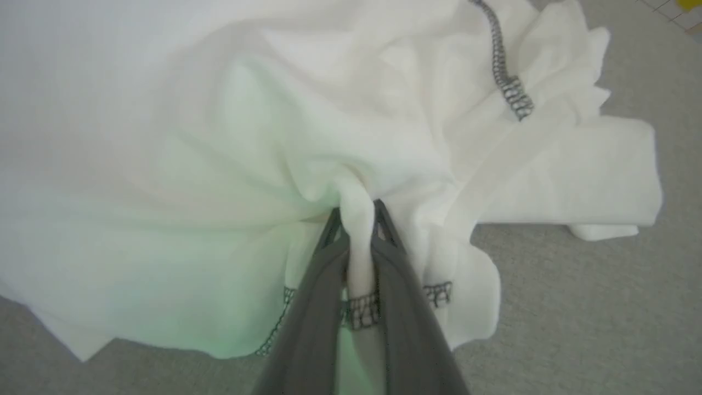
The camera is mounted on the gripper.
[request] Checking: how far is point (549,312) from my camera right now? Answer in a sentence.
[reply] The scene depth at point (549,312) is 127 mm.
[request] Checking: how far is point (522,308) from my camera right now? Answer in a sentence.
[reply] The scene depth at point (522,308) is 125 mm.
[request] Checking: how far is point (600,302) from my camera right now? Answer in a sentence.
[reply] The scene depth at point (600,302) is 130 mm.
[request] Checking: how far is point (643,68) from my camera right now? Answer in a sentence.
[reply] The scene depth at point (643,68) is 166 mm.
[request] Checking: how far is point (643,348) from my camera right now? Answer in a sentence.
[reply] The scene depth at point (643,348) is 128 mm.
